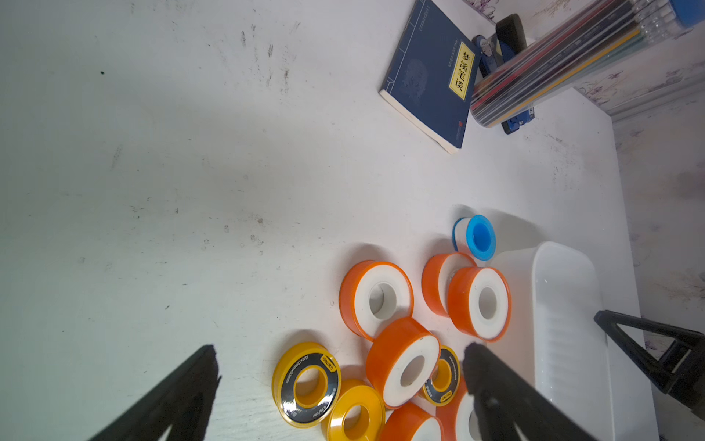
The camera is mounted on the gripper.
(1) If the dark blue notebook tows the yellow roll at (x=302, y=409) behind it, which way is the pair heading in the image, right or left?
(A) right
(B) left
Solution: A
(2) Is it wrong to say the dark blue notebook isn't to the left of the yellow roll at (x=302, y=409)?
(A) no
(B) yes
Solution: A
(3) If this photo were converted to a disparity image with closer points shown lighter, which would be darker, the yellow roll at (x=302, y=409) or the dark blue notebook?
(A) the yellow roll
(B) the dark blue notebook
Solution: B
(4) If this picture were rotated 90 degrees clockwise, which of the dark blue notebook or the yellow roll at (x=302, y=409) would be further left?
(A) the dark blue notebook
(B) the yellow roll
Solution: B
